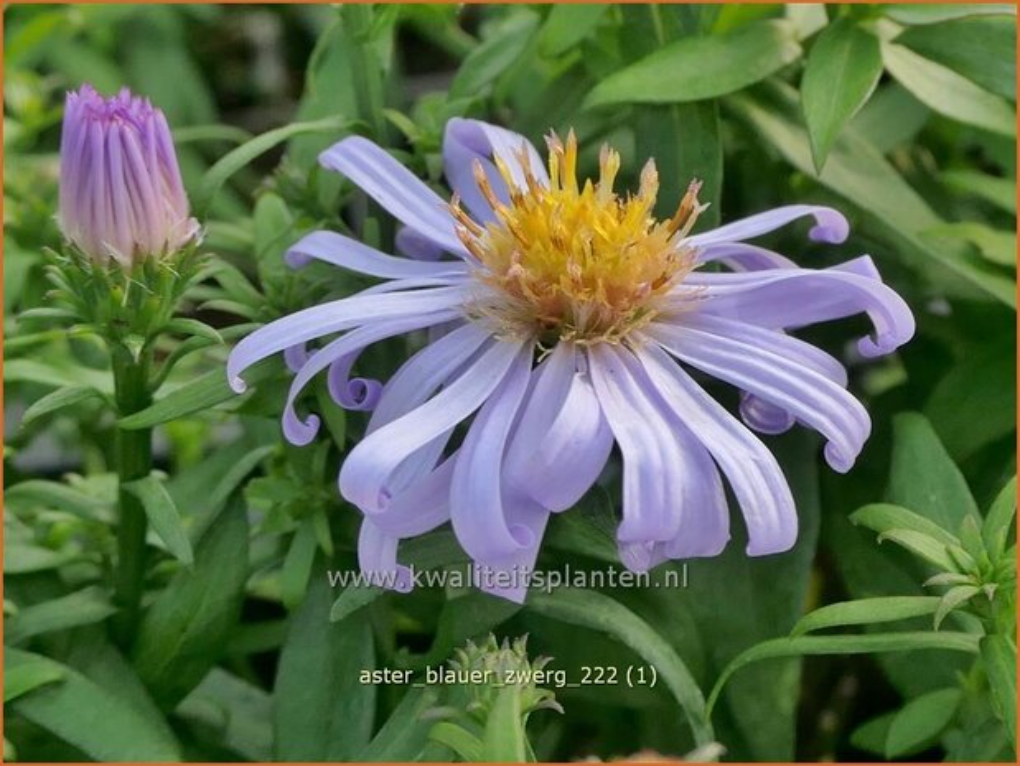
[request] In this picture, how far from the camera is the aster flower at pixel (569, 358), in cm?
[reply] 11.4 cm
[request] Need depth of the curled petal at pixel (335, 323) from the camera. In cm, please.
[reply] 11.3 cm
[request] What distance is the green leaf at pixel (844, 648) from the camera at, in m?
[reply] 0.112 m
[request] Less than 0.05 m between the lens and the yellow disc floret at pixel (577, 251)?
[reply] Nope
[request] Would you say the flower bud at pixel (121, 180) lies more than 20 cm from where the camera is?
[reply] Nope
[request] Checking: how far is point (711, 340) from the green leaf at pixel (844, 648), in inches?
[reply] 0.6 in
